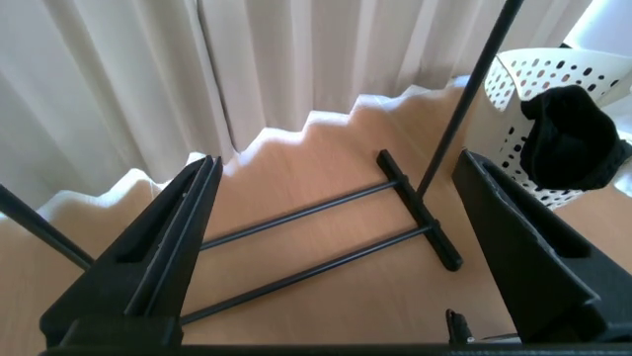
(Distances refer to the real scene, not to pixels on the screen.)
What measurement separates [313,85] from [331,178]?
0.302m

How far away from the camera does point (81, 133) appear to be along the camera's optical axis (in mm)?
794

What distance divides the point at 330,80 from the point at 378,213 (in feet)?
1.432

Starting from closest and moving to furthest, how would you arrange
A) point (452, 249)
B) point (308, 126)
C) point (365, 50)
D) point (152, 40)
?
point (152, 40) < point (452, 249) < point (365, 50) < point (308, 126)

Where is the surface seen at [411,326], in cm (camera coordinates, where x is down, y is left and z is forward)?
(34.7, -22.9, 74.3)

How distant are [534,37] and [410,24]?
0.646 metres

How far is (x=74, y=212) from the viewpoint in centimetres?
92.1

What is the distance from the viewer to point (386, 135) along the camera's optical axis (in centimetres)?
111.8

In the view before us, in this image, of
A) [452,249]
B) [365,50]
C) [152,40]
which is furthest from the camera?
[365,50]

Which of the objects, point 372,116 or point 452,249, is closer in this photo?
point 452,249

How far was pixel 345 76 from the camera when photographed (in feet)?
3.262

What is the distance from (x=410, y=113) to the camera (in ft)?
3.914

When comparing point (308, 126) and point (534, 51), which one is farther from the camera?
point (308, 126)

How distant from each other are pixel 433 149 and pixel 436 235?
34.1 cm

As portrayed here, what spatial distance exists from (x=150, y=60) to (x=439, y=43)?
888 millimetres

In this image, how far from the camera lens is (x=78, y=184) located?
0.909 m

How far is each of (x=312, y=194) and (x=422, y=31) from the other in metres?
0.611

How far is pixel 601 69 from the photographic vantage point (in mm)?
862

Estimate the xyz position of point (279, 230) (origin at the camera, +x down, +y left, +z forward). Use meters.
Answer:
(0.148, 0.090, 0.891)

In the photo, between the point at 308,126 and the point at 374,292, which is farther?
the point at 308,126

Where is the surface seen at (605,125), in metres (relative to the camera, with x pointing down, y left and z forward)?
(-0.101, -0.571, 0.621)

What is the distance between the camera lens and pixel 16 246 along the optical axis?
0.857 metres

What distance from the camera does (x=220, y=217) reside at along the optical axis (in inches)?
36.11
